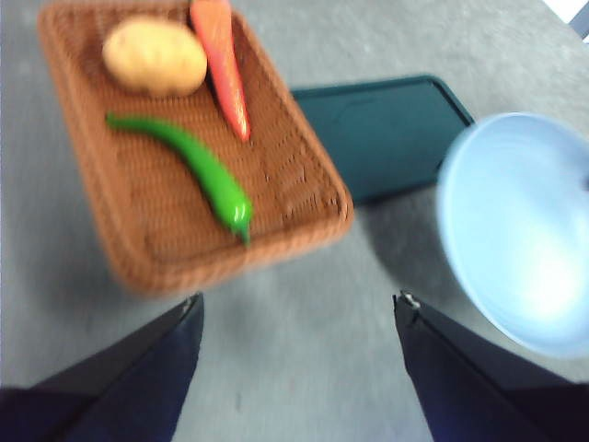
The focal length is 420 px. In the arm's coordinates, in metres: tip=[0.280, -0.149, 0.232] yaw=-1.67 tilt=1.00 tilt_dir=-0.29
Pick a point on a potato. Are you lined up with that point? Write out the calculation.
Potato: at (155, 57)
Where the gripper would land if lowered straight down: (216, 437)
Offset right in the picture ≈ -0.095 m
Offset up in the picture ≈ 0.290 m
Picture right, in the arm's axes = (cos(yaw), sin(yaw)) = (cos(-1.67), sin(-1.67)) = (-0.099, -0.995)
Picture up, in the arm's axes = (-sin(yaw), cos(yaw)) = (0.995, -0.099)
Move = offset right × picture right + offset up × picture up = -0.095 × (-0.099, -0.995) + 0.290 × (0.995, -0.099) = (0.298, 0.066) m
Target = tip + move = (0.280, -0.149) + (0.298, 0.066) = (0.578, -0.083) m
Distance to move = √(0.298² + 0.066²) = 0.305 m
Lined up (within 0.02 m)? 0.305 ≥ 0.02, so no
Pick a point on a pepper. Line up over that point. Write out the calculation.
Pepper: at (189, 161)
Where the gripper would land if lowered straight down: (216, 437)
Offset right in the picture ≈ -0.052 m
Offset up in the picture ≈ 0.209 m
Picture right, in the arm's axes = (cos(yaw), sin(yaw)) = (cos(-1.67), sin(-1.67)) = (-0.099, -0.995)
Picture up, in the arm's axes = (-sin(yaw), cos(yaw)) = (0.995, -0.099)
Move = offset right × picture right + offset up × picture up = -0.052 × (-0.099, -0.995) + 0.209 × (0.995, -0.099) = (0.213, 0.031) m
Target = tip + move = (0.280, -0.149) + (0.213, 0.031) = (0.493, -0.118) m
Distance to move = √(0.213² + 0.031²) = 0.215 m
Lined up before the move (within 0.02 m)? 0.215 ≥ 0.02, so no
